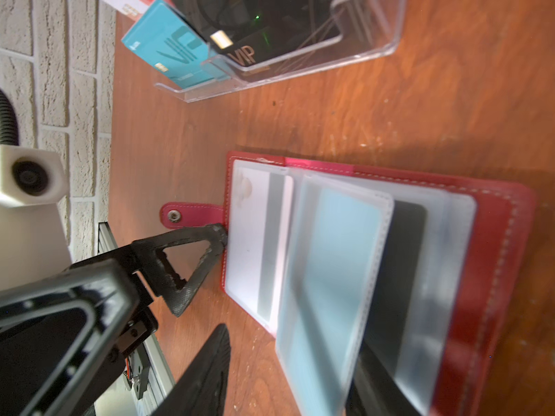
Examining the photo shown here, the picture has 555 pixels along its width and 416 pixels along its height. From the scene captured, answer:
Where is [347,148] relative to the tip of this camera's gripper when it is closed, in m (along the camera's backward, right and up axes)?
(-0.015, 0.032, 0.075)

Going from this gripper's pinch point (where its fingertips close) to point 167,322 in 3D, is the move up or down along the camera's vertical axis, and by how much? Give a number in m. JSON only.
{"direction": "down", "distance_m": 0.082}

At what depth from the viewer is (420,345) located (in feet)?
0.29

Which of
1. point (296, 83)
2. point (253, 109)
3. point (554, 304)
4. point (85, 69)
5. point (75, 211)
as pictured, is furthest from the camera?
point (75, 211)

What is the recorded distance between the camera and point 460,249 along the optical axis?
0.08m

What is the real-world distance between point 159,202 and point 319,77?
0.834ft

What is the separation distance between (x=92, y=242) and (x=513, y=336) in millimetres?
769

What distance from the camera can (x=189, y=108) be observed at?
22.8 cm

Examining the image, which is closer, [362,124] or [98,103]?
[362,124]

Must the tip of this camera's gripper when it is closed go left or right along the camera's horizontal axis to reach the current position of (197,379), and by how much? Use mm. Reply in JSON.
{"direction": "left", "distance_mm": 24}

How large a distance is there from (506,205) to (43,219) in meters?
0.23

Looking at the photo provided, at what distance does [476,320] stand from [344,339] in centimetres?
4.4

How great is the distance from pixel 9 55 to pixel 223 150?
532mm

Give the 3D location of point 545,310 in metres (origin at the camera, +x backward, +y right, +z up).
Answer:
(-0.067, 0.079, -0.028)

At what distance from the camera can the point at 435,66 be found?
8.4 cm

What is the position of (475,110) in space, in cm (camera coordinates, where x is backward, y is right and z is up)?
(-7.7, 6.7, 3.1)

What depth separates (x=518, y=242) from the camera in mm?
70

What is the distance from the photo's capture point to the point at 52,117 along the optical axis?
0.48m

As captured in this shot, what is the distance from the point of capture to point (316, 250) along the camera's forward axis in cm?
10.5

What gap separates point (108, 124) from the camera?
547 millimetres

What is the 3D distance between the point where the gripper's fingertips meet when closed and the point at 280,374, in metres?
0.08

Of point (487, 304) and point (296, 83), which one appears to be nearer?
point (487, 304)

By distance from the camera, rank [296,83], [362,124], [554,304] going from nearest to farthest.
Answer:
1. [554,304]
2. [362,124]
3. [296,83]

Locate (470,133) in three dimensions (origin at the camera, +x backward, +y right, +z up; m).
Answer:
(-0.078, 0.066, 0.024)

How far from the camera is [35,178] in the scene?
0.468 ft

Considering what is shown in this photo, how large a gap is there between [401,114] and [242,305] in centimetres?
14.8
